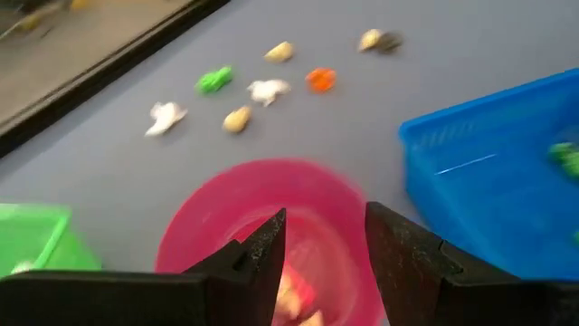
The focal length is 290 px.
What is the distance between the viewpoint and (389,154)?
231mm

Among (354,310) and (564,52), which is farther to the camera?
(564,52)

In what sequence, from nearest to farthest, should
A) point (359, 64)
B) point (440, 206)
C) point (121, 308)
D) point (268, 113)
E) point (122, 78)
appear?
point (121, 308) < point (440, 206) < point (268, 113) < point (359, 64) < point (122, 78)

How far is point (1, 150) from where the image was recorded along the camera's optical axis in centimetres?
26.2

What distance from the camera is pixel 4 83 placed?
0.397 m

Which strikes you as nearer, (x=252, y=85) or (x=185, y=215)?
(x=185, y=215)

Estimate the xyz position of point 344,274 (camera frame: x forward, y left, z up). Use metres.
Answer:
(0.178, -0.032, -0.066)

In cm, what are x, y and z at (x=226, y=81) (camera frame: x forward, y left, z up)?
(29.6, 6.6, 8.5)

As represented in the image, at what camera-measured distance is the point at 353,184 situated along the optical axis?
0.219 m

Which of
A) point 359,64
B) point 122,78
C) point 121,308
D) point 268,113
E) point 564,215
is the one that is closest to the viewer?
point 121,308

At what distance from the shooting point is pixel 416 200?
197mm

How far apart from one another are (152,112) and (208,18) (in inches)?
6.63

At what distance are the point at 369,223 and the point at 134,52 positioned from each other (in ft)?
1.107

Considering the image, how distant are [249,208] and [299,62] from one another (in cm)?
17.9

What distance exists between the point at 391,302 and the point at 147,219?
18.9 centimetres

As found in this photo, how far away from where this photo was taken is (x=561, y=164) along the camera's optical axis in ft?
0.687

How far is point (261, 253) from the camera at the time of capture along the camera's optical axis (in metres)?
0.068

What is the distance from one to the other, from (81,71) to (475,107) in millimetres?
361

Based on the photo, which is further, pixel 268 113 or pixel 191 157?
pixel 268 113

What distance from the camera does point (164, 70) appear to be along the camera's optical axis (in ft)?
1.043

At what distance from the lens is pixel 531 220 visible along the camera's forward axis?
189mm

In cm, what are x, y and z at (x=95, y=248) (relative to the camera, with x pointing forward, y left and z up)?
(20.6, 14.0, -5.8)

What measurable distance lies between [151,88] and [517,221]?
33.5 cm
